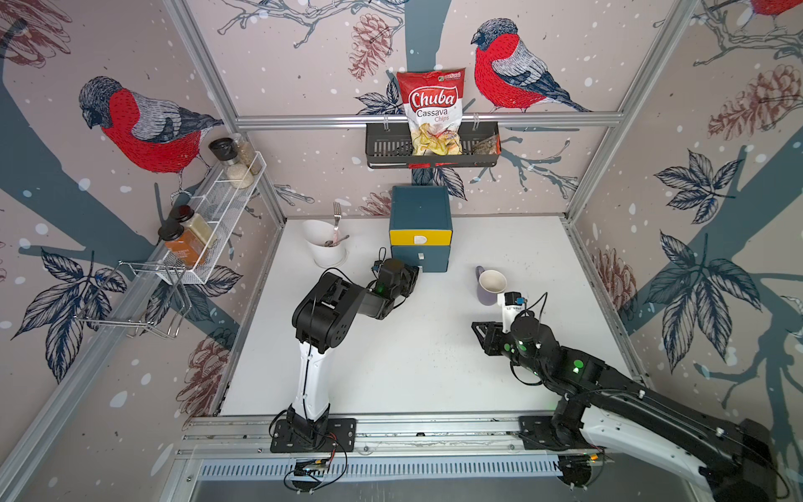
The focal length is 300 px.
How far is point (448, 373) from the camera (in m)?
0.854
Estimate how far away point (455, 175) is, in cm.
115.9
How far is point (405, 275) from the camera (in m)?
0.833
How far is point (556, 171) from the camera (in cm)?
115.0
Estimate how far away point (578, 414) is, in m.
0.657
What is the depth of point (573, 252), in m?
1.113
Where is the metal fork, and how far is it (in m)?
(338, 210), 1.046 m
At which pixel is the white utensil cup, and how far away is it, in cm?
(333, 254), 102.6 cm
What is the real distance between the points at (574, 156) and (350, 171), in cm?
81.9
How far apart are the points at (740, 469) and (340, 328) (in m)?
0.604
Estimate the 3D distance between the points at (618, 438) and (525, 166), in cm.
85.8
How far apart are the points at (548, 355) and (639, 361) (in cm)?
57.5
